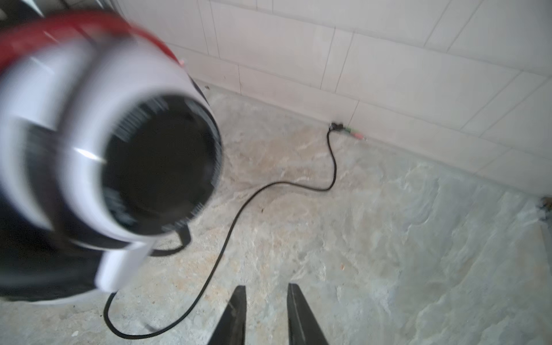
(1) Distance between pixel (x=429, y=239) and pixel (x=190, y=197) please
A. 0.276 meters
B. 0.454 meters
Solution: B
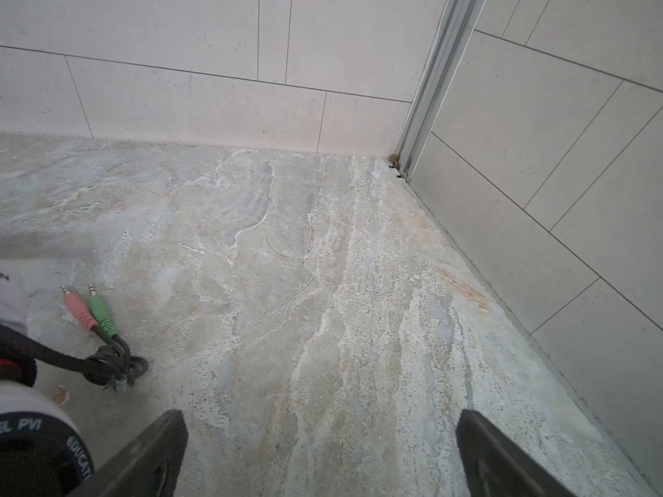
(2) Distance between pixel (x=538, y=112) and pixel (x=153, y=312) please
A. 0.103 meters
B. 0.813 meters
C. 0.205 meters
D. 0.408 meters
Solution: D
